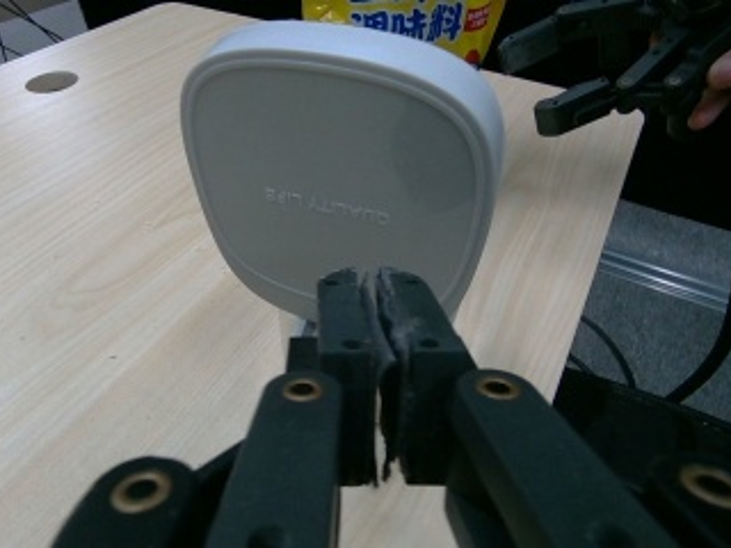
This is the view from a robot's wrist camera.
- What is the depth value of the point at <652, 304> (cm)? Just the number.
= 119.7
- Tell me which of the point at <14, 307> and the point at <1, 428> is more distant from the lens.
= point at <14, 307>
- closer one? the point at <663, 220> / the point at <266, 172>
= point at <266, 172>
